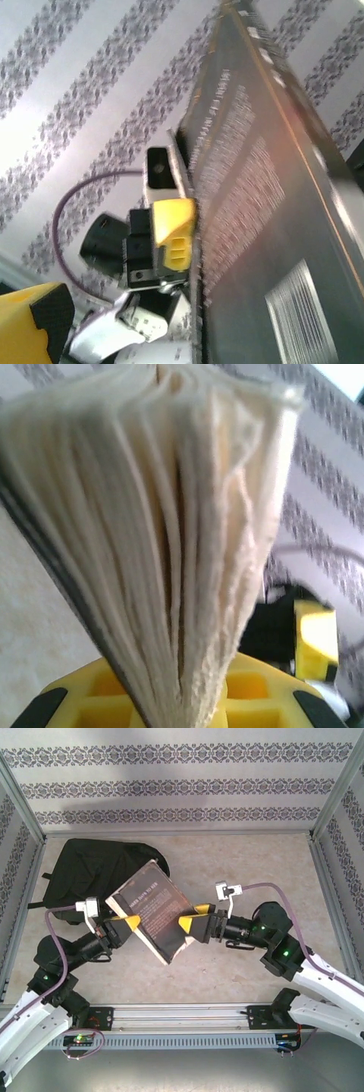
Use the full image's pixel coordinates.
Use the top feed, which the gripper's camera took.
Query: Across and up/down, how far is the back cover located at (279,227) from where the TCP is pointing?
Result: 2.1cm to the right / 1.2cm up
Query: Along the gripper's forward direction, how far do the fingertips have left to the back cover located at (279,227)?
Result: Around 2.1cm
